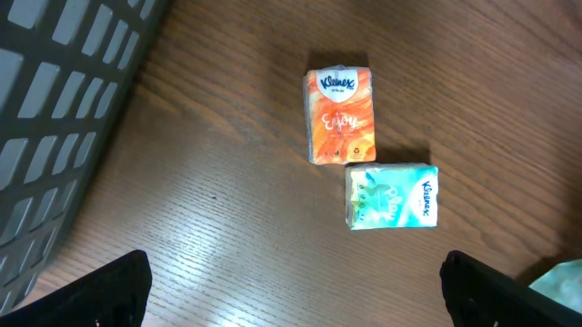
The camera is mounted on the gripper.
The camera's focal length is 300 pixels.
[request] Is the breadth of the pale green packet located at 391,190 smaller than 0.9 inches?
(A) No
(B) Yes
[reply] A
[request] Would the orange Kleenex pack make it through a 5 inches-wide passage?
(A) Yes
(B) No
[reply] A
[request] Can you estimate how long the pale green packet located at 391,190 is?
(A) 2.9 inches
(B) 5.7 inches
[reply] A
